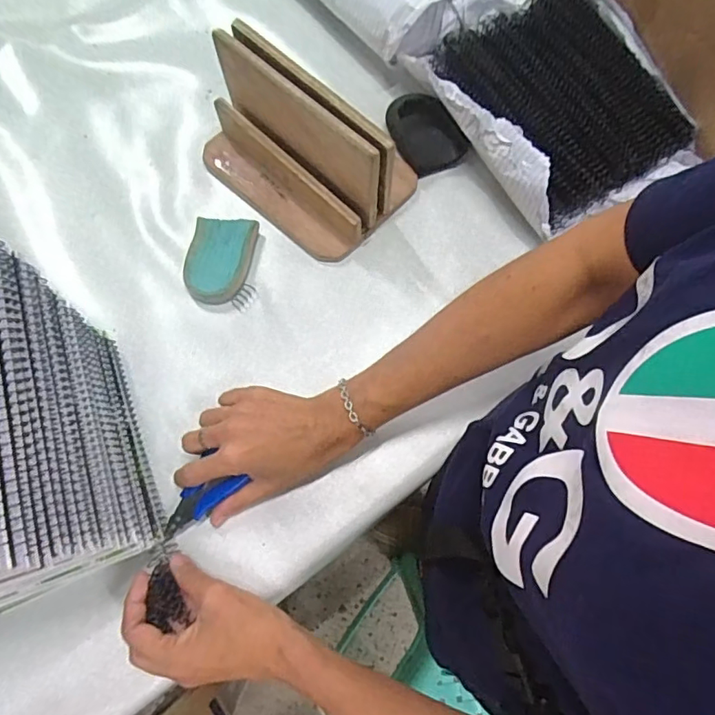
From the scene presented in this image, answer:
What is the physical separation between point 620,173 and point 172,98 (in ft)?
1.553

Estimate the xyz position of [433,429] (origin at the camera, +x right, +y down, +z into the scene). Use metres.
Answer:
(0.068, 0.065, 0.480)

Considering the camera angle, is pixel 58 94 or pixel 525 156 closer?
pixel 525 156

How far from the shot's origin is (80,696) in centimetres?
41.7

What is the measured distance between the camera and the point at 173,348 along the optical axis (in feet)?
1.659

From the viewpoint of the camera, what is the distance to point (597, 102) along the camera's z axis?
521 mm

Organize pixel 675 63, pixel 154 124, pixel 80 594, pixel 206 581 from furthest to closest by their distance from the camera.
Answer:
pixel 154 124 → pixel 675 63 → pixel 80 594 → pixel 206 581

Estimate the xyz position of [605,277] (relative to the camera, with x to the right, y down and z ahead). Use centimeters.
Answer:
(15.3, -4.9, 32.8)

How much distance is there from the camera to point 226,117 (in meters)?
0.532

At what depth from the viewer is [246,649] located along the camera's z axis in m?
0.374

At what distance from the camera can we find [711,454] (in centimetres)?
20.7

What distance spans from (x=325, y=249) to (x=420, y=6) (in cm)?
25.3

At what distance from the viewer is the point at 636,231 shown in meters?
0.301

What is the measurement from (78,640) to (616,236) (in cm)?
49.8

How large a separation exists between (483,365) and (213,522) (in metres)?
0.260

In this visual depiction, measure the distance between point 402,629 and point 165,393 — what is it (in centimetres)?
90.5

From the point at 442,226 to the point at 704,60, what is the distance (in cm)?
26.7

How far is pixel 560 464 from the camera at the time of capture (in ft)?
0.975

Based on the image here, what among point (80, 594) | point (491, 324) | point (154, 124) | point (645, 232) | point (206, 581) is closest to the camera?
point (645, 232)

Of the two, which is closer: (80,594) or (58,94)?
(80,594)

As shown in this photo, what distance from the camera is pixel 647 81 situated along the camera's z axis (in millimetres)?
520

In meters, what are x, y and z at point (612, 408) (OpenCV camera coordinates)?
(0.124, 0.025, 0.258)

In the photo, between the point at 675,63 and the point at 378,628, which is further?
the point at 378,628
